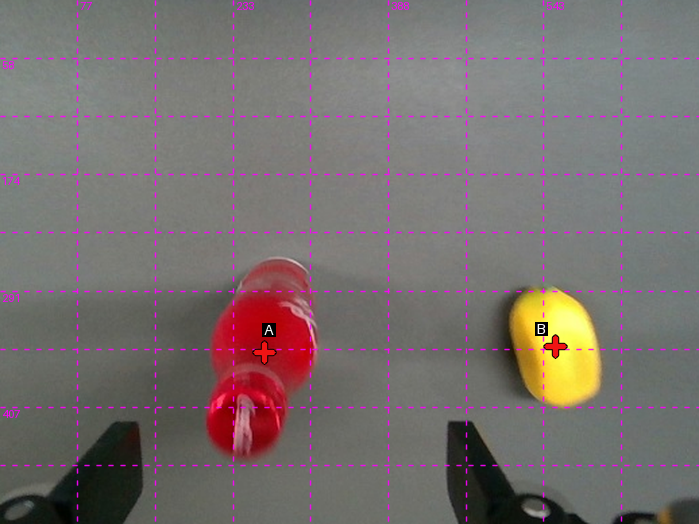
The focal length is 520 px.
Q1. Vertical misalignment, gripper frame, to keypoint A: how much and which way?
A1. 0.5 cm up

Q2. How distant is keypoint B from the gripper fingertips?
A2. 23.7 cm

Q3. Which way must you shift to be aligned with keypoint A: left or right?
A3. Left

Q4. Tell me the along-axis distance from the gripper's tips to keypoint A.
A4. 6.2 cm

